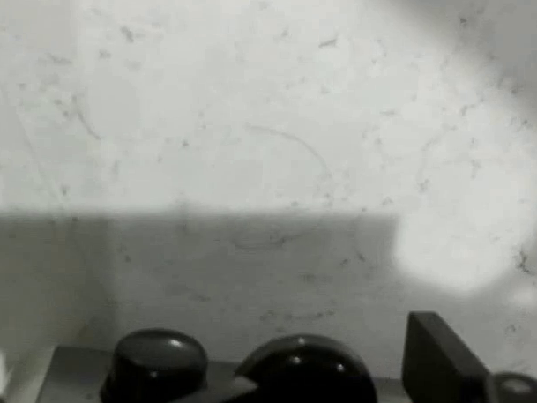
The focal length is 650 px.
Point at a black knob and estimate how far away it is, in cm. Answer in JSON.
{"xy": [159, 367], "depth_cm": 13.5}
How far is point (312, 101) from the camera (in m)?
0.193
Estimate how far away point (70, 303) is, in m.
0.217
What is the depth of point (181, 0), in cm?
18.0
